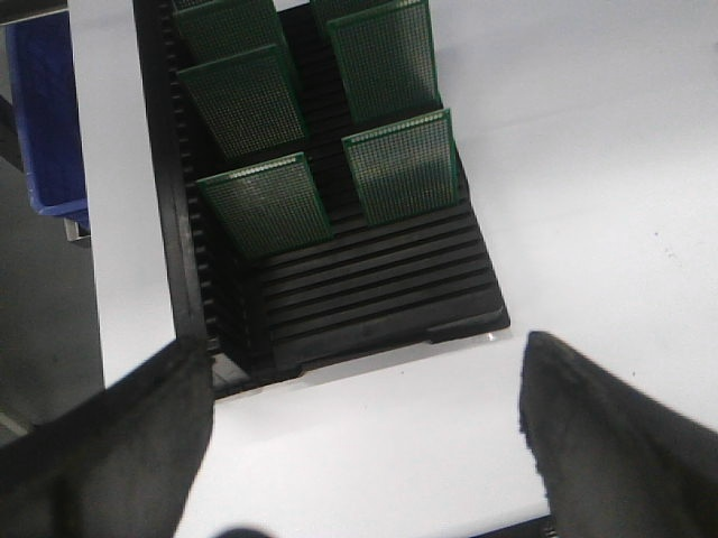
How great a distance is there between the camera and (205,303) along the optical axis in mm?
266

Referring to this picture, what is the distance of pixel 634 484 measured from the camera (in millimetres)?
77

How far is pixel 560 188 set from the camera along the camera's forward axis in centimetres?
38.3

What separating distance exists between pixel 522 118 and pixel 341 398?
9.28 inches

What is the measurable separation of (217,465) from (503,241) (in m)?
0.230

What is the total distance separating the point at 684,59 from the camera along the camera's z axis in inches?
16.29

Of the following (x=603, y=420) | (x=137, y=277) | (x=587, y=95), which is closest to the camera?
(x=603, y=420)

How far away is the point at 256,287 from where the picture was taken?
0.344m

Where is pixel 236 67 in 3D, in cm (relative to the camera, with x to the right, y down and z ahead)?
(-7.1, -10.1, 31.6)

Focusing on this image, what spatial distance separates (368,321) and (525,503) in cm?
13.8

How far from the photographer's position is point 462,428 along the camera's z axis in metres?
0.334

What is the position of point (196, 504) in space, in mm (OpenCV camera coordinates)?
(-95, 153, 325)

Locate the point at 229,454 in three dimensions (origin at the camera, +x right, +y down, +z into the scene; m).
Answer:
(-0.078, 0.126, 0.333)

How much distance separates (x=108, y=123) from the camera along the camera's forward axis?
40.4 cm

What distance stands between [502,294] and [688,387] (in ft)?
0.403

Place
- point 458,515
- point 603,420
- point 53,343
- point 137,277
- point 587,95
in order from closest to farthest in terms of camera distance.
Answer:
point 603,420
point 458,515
point 137,277
point 587,95
point 53,343

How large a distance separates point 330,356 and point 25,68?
0.760 metres

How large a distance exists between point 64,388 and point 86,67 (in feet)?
2.827

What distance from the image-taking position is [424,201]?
34.0 cm

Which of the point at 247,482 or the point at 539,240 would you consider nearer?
the point at 247,482

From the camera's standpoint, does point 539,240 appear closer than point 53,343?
Yes

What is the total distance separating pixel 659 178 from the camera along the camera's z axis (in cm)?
38.3
